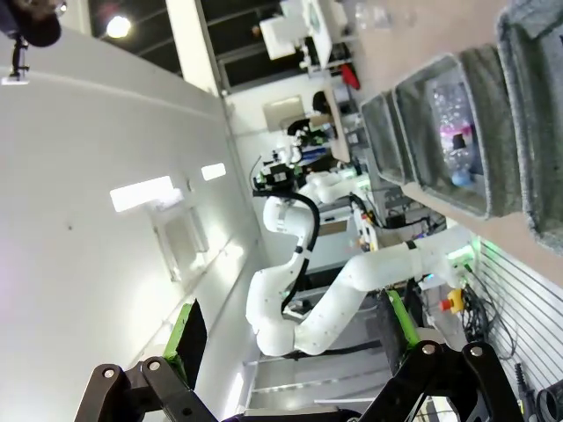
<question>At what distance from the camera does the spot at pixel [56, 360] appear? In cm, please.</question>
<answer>Estimated at 131.6 cm.</answer>
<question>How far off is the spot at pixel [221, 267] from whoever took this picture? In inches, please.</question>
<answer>That's 155.5 in.</answer>
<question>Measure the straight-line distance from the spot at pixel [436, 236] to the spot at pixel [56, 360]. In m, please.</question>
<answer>Straight line: 1.870 m.</answer>
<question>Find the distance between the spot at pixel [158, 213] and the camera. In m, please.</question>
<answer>Around 2.859 m.</answer>
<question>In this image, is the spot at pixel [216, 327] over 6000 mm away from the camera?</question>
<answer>no</answer>
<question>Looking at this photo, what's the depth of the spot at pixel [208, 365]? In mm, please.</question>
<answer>The depth is 2912 mm.</answer>
